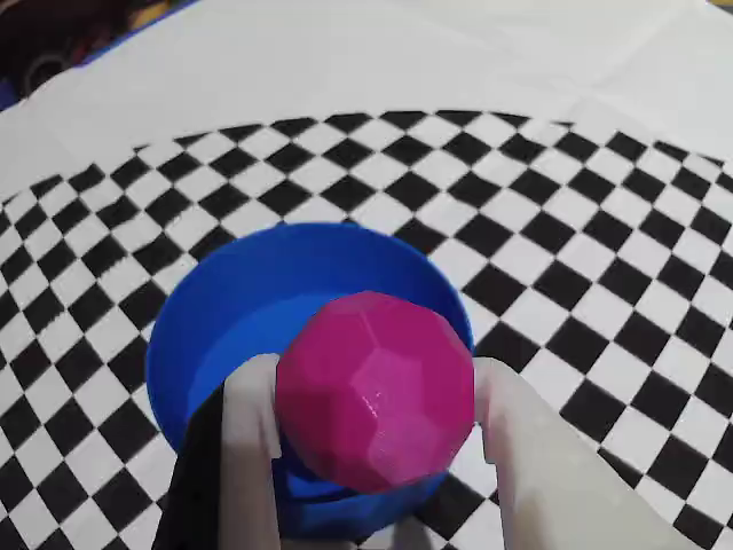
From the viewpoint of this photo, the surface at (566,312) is 24 cm away.
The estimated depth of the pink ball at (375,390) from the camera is 10 cm.
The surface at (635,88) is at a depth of 34 cm.
